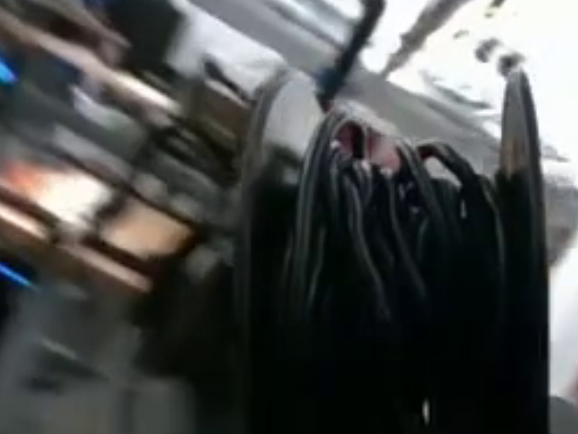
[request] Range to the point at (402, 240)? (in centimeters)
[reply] about 10.7 centimeters
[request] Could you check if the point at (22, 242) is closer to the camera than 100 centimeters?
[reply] no
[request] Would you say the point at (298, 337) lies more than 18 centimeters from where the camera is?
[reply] no
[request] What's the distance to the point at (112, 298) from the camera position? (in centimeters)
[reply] about 218.2 centimeters
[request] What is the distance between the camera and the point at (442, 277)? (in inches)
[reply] about 4.1 inches
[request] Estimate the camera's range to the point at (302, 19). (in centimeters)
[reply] about 519.9 centimeters
